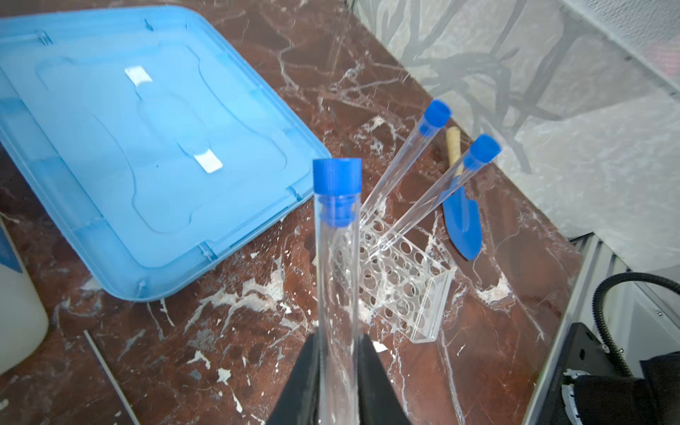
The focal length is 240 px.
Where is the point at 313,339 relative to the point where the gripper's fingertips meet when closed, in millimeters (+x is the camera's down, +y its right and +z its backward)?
(-7, -9, 6)

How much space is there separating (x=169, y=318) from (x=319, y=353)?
17.4 cm

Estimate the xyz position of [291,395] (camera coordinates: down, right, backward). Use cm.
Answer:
(4.6, -1.3, -6.4)

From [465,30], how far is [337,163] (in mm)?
576

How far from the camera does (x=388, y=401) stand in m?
0.062

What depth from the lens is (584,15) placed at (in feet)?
0.913

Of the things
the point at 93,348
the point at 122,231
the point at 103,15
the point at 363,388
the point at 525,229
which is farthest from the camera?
the point at 525,229

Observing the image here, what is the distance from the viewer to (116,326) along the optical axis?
0.183 m

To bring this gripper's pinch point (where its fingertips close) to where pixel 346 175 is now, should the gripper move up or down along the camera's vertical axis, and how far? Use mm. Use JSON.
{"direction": "up", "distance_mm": 61}

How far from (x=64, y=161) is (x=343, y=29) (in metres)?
0.499

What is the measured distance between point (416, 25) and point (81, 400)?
0.722 meters

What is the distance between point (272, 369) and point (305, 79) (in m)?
0.377

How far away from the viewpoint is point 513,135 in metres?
0.481

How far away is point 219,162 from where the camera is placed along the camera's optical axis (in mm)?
266

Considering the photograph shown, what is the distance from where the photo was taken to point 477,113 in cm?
51.2

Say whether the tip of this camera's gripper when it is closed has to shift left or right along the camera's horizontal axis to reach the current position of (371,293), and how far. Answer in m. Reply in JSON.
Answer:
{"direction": "right", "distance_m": 0.036}

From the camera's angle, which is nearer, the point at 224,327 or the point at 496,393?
the point at 224,327

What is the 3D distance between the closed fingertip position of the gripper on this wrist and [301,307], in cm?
14.6

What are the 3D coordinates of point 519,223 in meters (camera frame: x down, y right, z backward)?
(0.019, 0.299, -0.395)

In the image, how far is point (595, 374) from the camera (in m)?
0.289

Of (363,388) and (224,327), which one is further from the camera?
(224,327)

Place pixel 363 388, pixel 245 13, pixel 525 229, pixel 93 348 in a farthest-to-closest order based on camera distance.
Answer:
pixel 245 13 → pixel 525 229 → pixel 93 348 → pixel 363 388

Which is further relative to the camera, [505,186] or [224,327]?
[505,186]

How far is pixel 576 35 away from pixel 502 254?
34.2cm

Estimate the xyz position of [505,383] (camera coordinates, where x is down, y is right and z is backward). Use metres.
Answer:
(0.177, 0.183, -0.261)

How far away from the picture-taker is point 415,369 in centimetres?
23.8

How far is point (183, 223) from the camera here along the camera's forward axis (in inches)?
8.92
